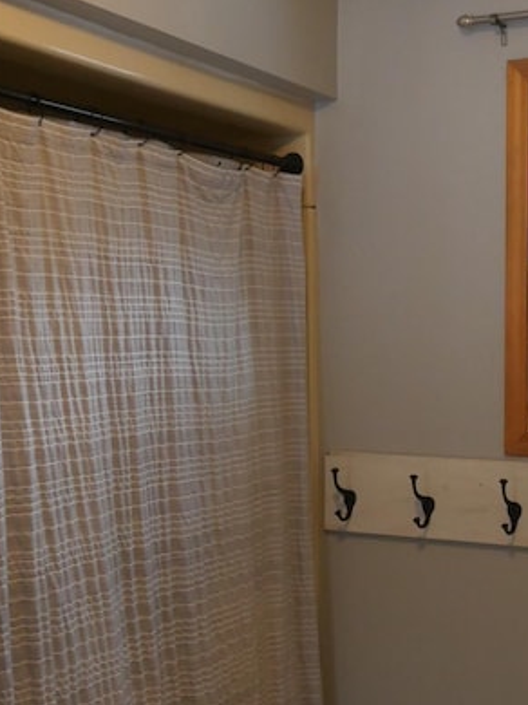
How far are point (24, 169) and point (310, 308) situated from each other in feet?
3.54

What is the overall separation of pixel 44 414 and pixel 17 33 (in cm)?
72

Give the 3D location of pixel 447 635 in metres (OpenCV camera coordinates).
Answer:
(0.50, 0.77, 2.80)

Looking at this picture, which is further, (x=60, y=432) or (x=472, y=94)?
(x=472, y=94)

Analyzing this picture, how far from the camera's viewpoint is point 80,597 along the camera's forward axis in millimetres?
2152

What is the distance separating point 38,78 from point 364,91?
2.99 ft

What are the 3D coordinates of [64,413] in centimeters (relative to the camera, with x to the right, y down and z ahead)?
(-39, 12, 216)

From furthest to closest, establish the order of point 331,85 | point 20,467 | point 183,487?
point 331,85 > point 183,487 > point 20,467

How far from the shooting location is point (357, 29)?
295cm

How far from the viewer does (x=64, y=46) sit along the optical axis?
7.16ft

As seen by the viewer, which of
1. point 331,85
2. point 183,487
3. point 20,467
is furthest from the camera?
point 331,85

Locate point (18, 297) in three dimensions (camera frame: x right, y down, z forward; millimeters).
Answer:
(-461, -101, 2083)

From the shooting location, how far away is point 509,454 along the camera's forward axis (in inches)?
107

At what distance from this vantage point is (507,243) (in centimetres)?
271

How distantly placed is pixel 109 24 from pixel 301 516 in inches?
51.9

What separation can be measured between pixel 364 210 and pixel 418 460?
0.71 m

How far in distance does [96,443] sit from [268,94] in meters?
1.11

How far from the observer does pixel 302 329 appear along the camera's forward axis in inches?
115

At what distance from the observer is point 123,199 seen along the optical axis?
7.70 ft

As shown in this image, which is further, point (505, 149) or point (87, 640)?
point (505, 149)

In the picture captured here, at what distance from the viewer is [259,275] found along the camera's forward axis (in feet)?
9.08

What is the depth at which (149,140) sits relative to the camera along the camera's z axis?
2.45 m

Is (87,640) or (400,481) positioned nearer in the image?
(87,640)
